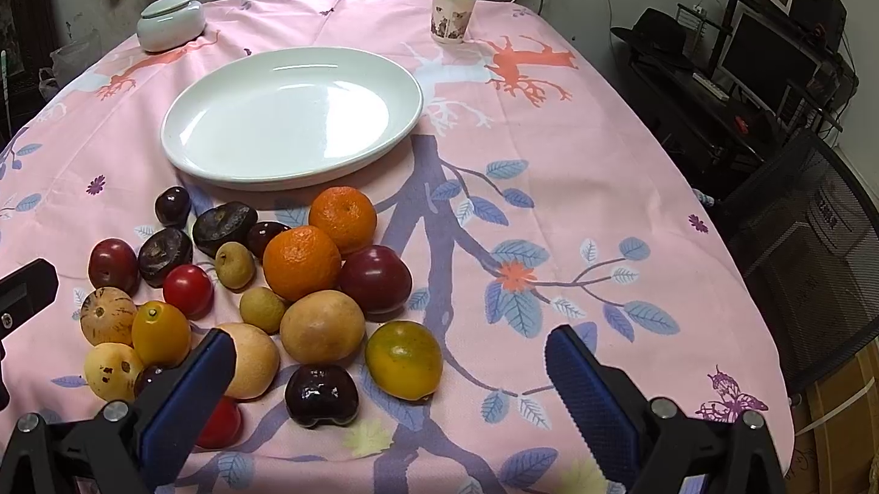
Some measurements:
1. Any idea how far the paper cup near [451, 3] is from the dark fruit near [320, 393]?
About 20.7 inches apart.
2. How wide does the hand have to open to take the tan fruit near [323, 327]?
Maybe 1.7 inches.
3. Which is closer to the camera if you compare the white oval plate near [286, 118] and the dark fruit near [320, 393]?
That's the dark fruit.
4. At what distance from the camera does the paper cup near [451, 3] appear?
Approximately 18.7 inches.
